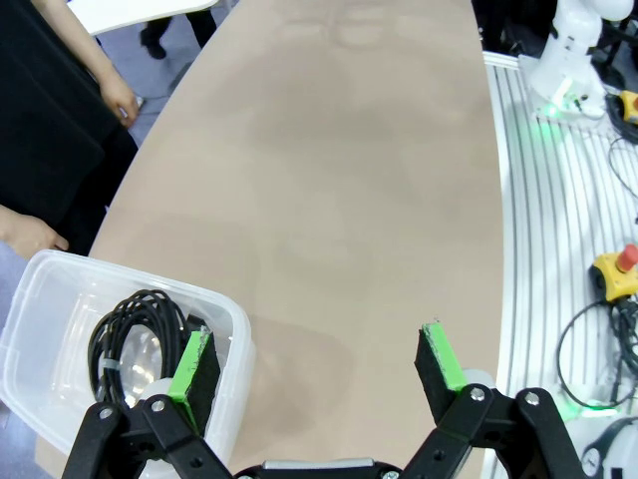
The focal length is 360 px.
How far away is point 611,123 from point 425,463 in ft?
3.295

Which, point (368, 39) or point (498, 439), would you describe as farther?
point (368, 39)

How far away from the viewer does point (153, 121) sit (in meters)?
1.862

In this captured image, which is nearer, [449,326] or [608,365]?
[449,326]

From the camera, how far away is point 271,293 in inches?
17.21

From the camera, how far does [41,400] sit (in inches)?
13.66

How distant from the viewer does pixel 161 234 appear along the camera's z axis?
1.626ft

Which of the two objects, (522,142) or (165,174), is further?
(522,142)

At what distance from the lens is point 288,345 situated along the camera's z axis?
1.335 ft

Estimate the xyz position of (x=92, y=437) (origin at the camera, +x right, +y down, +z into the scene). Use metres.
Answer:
(-0.061, 0.051, 0.074)

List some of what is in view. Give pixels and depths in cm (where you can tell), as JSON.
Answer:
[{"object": "bin", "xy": [234, 344], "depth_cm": 30.1}, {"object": "cable coil", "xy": [134, 320]}]

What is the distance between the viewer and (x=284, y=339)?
1.346 ft

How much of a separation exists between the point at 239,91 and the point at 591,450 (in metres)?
0.800

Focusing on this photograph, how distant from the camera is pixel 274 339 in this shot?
1.351ft

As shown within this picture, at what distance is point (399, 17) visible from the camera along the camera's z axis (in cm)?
67.6

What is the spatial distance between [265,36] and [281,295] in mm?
580

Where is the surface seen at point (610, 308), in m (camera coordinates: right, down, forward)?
(0.528, 0.114, 0.494)

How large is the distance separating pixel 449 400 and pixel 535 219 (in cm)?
62.2
